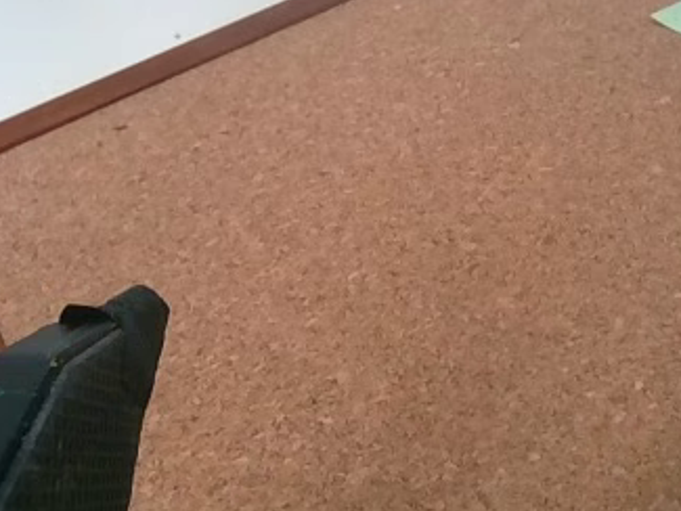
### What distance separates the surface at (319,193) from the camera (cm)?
In this image, the depth of the surface at (319,193) is roughly 24.8 centimetres.

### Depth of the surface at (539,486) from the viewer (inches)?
The surface at (539,486) has a depth from the camera of 6.5 inches.

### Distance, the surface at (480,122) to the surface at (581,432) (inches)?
The real-world distance between the surface at (480,122) and the surface at (581,432) is approximately 4.7 inches.

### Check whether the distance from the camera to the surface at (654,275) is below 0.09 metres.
no

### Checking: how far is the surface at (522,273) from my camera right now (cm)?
Along the camera's viewing axis, the surface at (522,273) is 21.0 centimetres out.

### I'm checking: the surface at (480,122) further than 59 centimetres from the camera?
no

